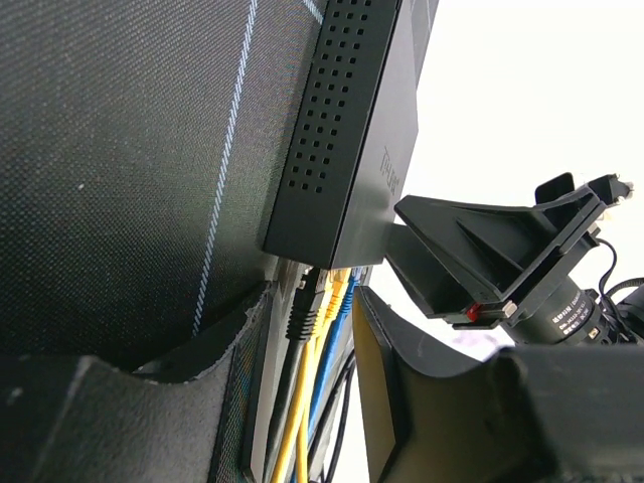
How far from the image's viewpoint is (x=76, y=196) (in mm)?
61

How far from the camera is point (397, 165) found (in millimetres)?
206

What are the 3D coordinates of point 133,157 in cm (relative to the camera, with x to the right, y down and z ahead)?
(-3.4, -1.5, 7.0)

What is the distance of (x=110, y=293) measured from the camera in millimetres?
75

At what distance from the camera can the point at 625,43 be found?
1.328ft

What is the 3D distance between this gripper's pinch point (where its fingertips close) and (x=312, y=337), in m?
0.027

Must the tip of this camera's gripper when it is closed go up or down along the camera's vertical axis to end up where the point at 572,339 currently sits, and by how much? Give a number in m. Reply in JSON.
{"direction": "down", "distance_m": 0.043}

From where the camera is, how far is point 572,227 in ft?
0.767

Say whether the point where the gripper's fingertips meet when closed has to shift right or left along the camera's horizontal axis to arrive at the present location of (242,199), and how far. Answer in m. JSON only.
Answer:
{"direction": "left", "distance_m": 0.020}

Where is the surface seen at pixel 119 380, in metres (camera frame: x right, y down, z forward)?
(-0.020, 0.013, 0.038)

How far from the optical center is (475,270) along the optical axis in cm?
23.1

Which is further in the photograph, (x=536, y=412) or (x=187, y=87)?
(x=187, y=87)

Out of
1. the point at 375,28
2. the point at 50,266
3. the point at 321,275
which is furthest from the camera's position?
the point at 321,275

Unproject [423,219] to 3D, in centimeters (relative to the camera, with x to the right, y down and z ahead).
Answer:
(6.0, -1.4, 23.5)

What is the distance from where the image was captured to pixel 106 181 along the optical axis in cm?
6.6

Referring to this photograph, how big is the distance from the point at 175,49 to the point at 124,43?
1.2 cm

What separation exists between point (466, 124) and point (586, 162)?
134 millimetres

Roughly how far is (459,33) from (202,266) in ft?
1.504

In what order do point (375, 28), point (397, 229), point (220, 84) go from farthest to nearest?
1. point (397, 229)
2. point (375, 28)
3. point (220, 84)

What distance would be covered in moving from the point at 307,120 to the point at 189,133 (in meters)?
0.059

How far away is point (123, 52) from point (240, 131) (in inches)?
1.65

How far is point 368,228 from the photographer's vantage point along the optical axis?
0.177 meters

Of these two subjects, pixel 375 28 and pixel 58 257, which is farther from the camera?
pixel 375 28

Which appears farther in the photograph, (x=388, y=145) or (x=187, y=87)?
(x=388, y=145)

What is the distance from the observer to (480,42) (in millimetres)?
440

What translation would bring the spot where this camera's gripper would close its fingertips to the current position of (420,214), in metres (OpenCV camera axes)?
(0.061, -0.035, 0.086)

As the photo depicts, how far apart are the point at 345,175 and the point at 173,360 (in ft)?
0.260
